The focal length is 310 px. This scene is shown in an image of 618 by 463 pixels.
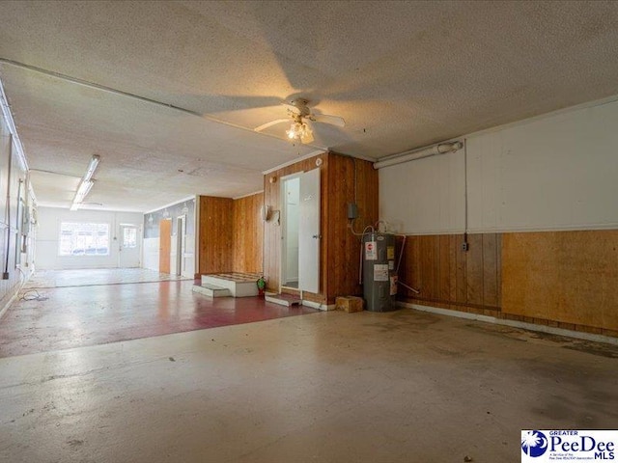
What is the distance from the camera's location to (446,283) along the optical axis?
4.66 metres

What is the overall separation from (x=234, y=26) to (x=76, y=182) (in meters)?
7.87

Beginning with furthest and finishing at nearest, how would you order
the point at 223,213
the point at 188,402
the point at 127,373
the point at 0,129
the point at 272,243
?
the point at 223,213 → the point at 272,243 → the point at 0,129 → the point at 127,373 → the point at 188,402

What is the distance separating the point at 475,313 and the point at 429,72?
321cm

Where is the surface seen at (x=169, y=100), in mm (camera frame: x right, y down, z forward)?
(-1532, -1436, 3416)

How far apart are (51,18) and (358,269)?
4.63 meters

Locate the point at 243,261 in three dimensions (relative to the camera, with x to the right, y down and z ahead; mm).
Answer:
(-2059, 961, 9828)

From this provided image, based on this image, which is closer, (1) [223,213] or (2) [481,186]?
(2) [481,186]

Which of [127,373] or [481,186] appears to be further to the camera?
[481,186]

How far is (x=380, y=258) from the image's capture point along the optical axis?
483 centimetres

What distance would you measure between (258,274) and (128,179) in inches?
152

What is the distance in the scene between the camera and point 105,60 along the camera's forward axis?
2.66 metres

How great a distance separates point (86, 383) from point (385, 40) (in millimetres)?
3330

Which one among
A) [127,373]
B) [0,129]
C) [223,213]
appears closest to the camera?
[127,373]

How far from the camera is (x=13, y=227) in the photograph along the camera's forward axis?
15.6 ft

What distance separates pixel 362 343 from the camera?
123 inches

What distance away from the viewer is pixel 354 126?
13.6 feet

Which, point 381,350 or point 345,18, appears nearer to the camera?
point 345,18

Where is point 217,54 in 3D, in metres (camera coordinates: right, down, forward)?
(-0.75, -1.46, 2.57)

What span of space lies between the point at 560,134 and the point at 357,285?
11.0ft

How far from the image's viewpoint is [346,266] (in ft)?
17.0

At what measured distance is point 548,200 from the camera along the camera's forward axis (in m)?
3.70

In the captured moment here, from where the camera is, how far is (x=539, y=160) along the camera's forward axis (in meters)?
3.79
